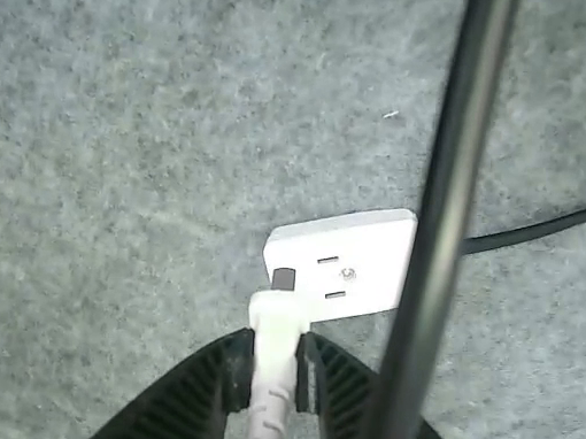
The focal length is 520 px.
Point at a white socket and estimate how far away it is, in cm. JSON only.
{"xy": [340, 264], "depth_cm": 16.3}
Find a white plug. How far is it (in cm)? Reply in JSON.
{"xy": [271, 368], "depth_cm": 12.8}
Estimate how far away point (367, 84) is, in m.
0.159
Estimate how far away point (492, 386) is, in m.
0.195
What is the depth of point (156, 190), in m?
0.181
